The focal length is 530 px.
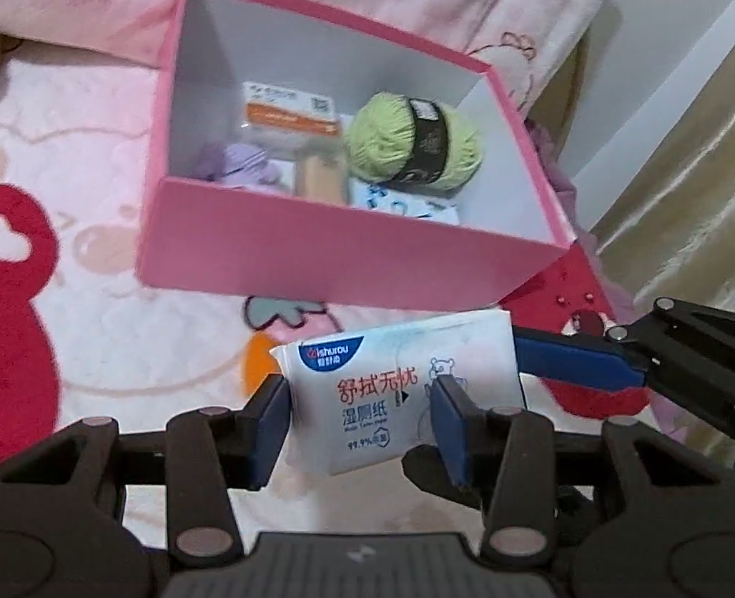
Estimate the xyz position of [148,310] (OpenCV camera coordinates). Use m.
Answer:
(-0.139, 0.008, 0.320)

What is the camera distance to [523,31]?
1.548 ft

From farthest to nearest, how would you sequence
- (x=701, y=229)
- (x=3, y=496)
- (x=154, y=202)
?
(x=701, y=229)
(x=154, y=202)
(x=3, y=496)

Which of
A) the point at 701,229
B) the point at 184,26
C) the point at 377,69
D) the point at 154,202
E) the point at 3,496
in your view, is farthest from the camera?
the point at 701,229

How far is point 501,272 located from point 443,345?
245mm

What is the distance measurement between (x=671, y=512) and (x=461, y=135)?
1.369 ft

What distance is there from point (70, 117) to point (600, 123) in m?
0.925

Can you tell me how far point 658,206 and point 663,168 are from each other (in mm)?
62

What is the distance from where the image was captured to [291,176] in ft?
1.377

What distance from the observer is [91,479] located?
72 mm

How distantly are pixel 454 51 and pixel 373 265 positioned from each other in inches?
8.99

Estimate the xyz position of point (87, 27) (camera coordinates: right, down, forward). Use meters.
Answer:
(-0.214, -0.205, 0.329)

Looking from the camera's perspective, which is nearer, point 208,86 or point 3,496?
point 3,496

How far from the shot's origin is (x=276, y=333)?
0.351 m

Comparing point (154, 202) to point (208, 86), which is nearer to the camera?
point (154, 202)

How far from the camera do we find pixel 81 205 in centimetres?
32.6

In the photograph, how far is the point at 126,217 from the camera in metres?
0.341

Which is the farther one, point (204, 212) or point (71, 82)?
point (71, 82)

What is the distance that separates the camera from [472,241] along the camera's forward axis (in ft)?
1.107

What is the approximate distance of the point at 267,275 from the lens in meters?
0.334

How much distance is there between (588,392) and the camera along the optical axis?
18.21 inches

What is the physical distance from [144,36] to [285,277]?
8.98 inches

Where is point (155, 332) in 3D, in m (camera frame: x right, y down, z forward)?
(-0.132, 0.022, 0.315)
